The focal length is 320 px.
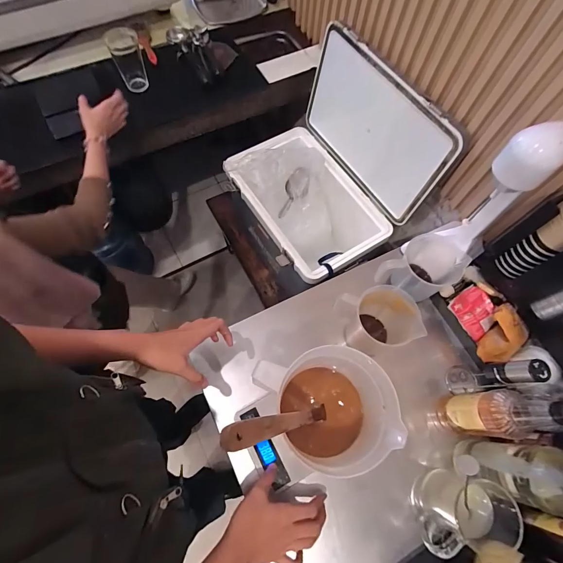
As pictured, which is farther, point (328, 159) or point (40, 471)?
point (328, 159)

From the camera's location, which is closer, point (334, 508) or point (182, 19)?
point (334, 508)

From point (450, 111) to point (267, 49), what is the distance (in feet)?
2.245

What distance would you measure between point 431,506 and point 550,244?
498 mm

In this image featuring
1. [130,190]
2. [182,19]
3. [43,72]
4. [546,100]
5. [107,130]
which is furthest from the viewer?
[130,190]

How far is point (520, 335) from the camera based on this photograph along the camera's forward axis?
616mm

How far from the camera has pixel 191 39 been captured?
3.027ft

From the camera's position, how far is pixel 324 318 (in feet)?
2.356

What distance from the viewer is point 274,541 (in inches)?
19.23

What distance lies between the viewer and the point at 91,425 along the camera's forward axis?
348 mm

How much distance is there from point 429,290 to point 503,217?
224 mm

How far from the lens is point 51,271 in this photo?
0.537 meters

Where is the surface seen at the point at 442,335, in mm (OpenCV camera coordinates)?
(357, 120, 715)

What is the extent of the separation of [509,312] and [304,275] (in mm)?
467

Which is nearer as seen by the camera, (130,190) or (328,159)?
(328,159)

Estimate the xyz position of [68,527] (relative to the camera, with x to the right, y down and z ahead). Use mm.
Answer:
(-159, 184, 241)

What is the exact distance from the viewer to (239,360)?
2.286 feet

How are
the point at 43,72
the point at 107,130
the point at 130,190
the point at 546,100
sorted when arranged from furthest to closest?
1. the point at 130,190
2. the point at 43,72
3. the point at 107,130
4. the point at 546,100

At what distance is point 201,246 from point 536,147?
4.757 feet

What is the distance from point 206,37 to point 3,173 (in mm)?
671

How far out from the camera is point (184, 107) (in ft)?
2.973

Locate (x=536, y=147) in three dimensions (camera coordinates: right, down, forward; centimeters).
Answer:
(37.0, -19.5, 46.7)

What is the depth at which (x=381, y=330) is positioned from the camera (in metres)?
0.679
